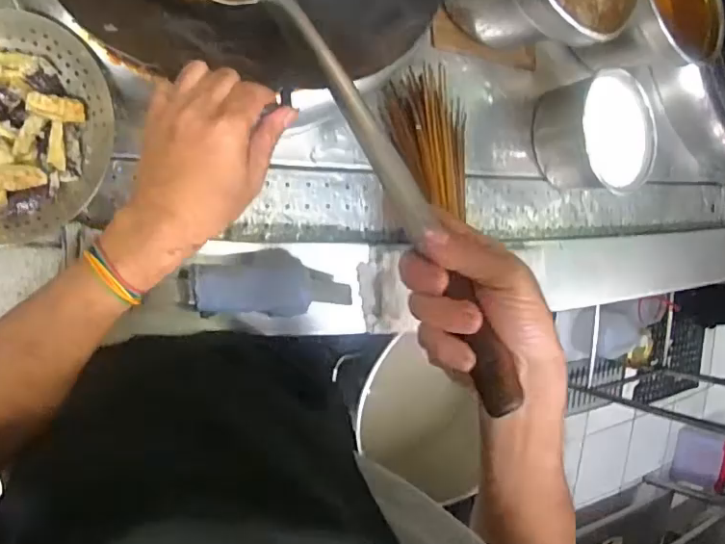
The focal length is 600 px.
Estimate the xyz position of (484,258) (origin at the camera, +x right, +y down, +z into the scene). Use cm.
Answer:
(7.7, -0.6, 36.7)

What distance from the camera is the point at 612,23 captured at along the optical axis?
2.146 feet

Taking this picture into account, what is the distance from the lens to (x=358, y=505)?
0.325 m

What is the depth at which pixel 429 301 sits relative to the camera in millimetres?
373

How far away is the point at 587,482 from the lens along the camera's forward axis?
1.963 metres

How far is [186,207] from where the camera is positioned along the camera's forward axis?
1.202 ft

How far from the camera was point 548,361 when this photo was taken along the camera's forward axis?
37.4 centimetres

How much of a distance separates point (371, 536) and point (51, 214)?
422 mm

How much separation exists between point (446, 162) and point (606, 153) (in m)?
0.237

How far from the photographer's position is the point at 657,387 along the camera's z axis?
202.6cm

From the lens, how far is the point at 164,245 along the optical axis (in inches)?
14.52

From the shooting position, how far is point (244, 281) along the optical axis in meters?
0.572

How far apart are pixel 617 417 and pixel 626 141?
149.5 cm

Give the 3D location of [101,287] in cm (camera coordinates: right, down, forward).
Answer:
(-17.1, 1.4, 36.8)

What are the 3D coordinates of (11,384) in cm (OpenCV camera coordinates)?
(-22.7, 8.6, 34.6)
